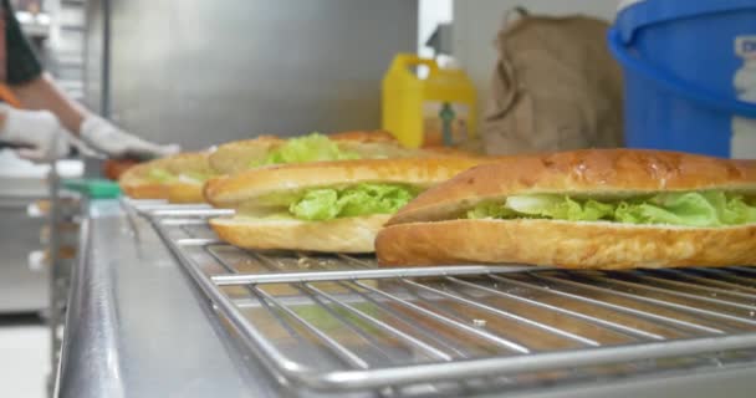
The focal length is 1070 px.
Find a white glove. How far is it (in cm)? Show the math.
Pixel: (119, 141)
Opposite edges: (81, 128), (175, 153)
Size in the image = √((175 - 81)² + (153 - 128)²) = 97 px
Physical size ≈ 19.7 cm
Distance from the camera = focal length · physical size / size in the image = 1070 · 19.7 / 97 = 217.3 cm
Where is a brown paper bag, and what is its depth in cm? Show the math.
Pixel: (553, 87)
Opposite edges: (529, 151), (580, 16)
Size in the image = √((580 - 529)² + (151 - 16)²) = 144 px
Physical size ≈ 23.3 cm
Distance from the camera = focal length · physical size / size in the image = 1070 · 23.3 / 144 = 173.1 cm
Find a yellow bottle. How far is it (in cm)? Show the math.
Pixel: (428, 103)
Opposite edges: (383, 77), (476, 134)
Size in the image = √((476 - 383)² + (134 - 77)²) = 109 px
Physical size ≈ 20.9 cm
Distance from the camera = focal length · physical size / size in the image = 1070 · 20.9 / 109 = 205.2 cm
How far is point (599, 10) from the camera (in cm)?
182.7
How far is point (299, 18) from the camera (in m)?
2.367
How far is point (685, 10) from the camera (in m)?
1.218
